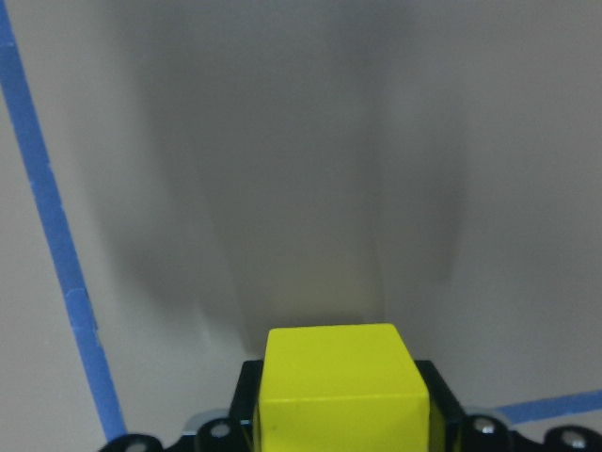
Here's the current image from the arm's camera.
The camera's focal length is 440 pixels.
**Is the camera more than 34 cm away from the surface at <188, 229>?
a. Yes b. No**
b. No

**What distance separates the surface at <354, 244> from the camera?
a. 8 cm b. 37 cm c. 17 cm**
c. 17 cm

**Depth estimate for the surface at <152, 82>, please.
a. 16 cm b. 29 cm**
a. 16 cm

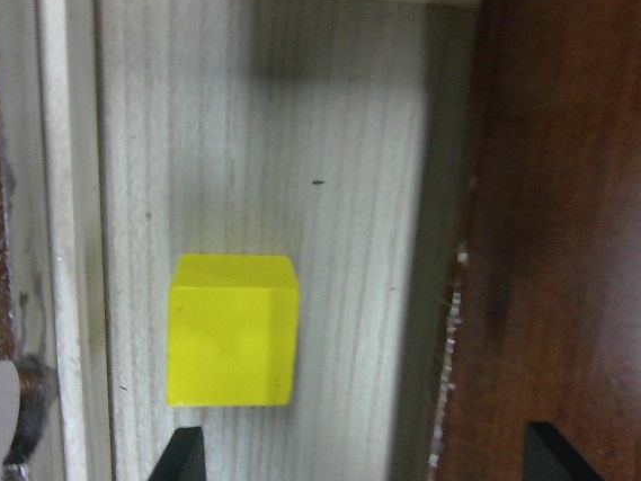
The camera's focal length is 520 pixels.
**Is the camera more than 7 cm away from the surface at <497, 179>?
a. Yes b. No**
a. Yes

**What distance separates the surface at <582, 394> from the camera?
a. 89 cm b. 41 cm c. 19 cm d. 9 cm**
c. 19 cm

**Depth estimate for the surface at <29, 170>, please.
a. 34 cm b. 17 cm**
b. 17 cm

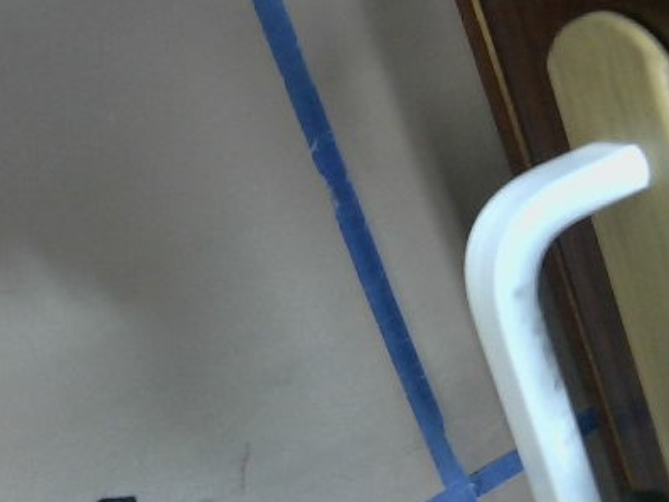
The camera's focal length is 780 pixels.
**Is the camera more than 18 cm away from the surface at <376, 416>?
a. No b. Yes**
b. Yes

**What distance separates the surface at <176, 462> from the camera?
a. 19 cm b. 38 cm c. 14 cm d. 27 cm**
d. 27 cm

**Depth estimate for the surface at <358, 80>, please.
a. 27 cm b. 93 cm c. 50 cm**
a. 27 cm

